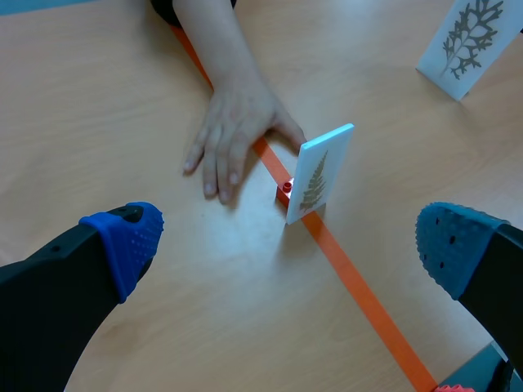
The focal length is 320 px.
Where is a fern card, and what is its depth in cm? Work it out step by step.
Pixel: (478, 28)
Edges: (447, 16), (497, 57)
Apparent size = sqrt((497 - 447)**2 + (57 - 16)**2) = 65 px
Actual size ~ 8.9 cm
Depth = focal length * actual size / apparent size = 320 * 8.9 / 65 = 43.8 cm
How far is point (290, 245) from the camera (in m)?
0.331
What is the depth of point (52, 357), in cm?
6.9
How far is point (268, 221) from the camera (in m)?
0.342
